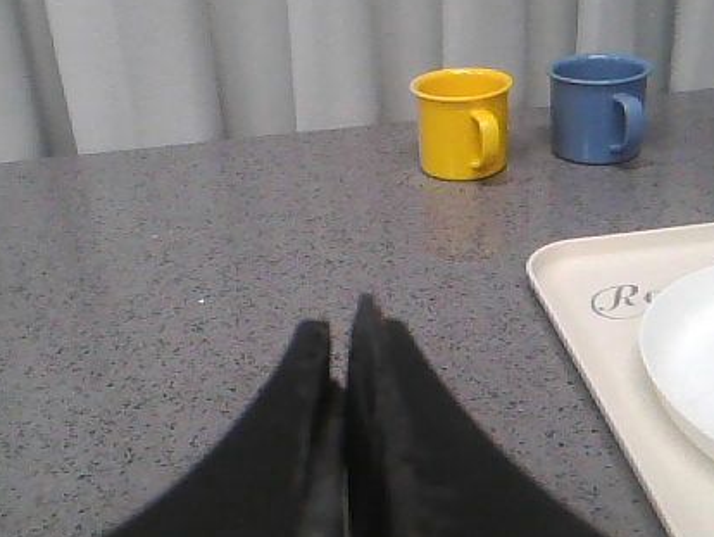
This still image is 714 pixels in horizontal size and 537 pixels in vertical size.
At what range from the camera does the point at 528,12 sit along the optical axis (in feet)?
2.45

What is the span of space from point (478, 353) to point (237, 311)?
0.472 ft

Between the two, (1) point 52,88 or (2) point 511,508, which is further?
(1) point 52,88

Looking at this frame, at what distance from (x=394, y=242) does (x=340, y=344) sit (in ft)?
0.38

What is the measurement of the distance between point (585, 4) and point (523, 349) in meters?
0.43

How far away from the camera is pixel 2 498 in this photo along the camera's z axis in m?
0.38

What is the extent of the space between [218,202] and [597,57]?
321mm

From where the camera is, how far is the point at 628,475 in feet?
1.18

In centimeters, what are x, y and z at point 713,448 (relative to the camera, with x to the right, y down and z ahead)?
(14.1, 7.0, 34.5)

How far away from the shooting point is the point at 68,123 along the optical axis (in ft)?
2.46

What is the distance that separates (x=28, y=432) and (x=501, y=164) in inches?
15.08

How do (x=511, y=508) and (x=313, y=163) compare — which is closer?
(x=511, y=508)

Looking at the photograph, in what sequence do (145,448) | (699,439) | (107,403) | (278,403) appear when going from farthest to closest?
(107,403), (145,448), (699,439), (278,403)

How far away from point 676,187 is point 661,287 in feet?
0.49

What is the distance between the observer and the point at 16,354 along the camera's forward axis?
0.47m

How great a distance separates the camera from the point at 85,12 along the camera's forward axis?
0.69 m

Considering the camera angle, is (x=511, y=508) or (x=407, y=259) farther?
(x=407, y=259)

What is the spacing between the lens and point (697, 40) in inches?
30.00

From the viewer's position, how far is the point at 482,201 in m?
0.60

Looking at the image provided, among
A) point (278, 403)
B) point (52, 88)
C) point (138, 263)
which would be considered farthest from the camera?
point (52, 88)

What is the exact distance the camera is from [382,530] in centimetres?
8.6

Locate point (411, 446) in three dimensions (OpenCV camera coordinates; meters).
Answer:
(0.005, 0.017, 0.086)

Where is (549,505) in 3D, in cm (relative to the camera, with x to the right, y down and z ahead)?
(1.7, 2.0, 7.7)
